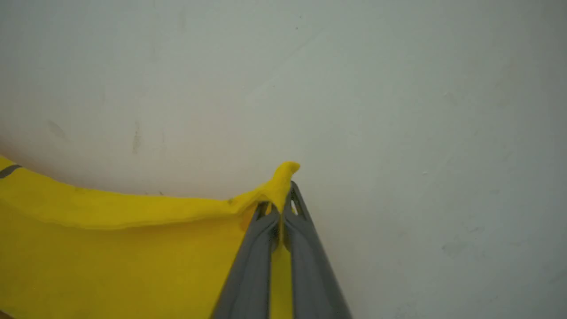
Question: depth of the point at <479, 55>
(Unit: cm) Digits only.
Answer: 11.8

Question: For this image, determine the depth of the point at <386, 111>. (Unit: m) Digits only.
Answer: 0.136

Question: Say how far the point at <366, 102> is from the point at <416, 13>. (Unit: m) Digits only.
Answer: 0.050

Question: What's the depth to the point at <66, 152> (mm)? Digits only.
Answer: 154

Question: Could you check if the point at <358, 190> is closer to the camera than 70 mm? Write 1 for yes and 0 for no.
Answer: 0

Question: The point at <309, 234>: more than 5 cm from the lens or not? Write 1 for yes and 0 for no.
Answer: 1

